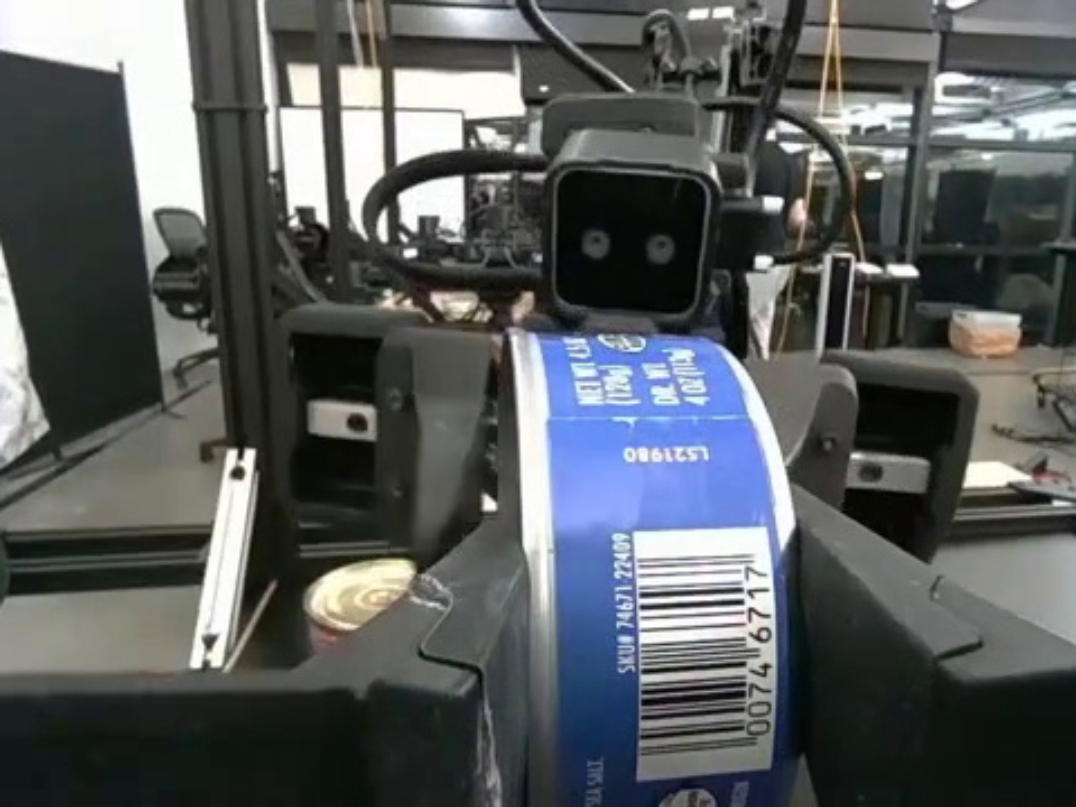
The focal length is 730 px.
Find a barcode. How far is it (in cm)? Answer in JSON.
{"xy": [702, 568], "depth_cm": 8.4}
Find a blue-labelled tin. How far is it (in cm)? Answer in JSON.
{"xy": [657, 527], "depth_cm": 8.5}
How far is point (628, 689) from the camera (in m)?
0.081
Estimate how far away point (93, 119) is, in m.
3.482
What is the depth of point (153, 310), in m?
3.858
